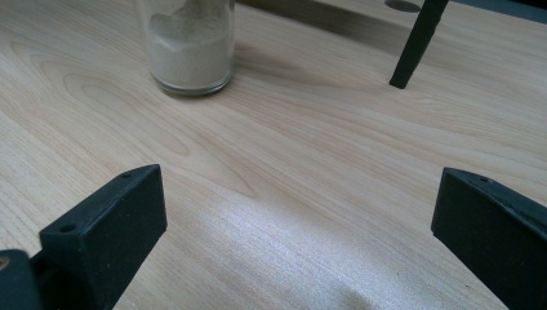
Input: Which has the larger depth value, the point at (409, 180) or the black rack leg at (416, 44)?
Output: the black rack leg at (416, 44)
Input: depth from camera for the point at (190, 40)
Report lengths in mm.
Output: approximately 144 millimetres
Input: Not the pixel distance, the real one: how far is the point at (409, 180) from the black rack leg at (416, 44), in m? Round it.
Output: approximately 0.10 metres
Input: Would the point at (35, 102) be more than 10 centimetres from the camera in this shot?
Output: yes
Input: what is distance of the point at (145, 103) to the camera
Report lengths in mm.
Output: approximately 161 millimetres
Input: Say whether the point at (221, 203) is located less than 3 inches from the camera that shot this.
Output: no
